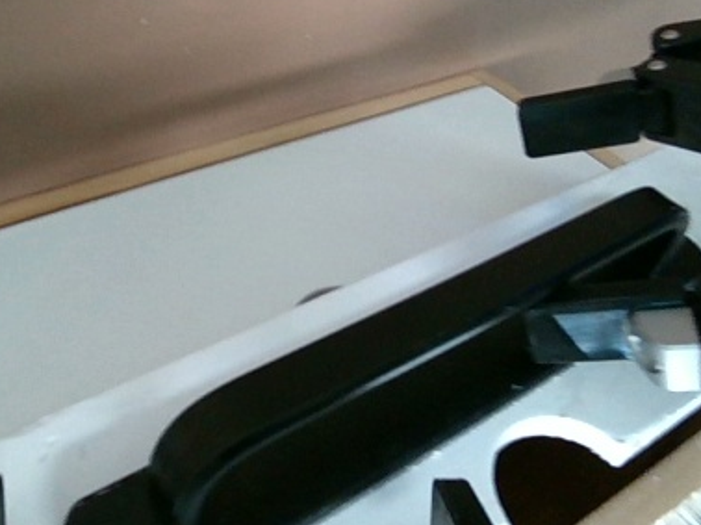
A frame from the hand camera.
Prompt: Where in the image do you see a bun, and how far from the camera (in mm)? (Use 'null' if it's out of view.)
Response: null

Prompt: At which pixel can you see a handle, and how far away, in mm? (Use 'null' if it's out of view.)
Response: <373, 383>, 169 mm

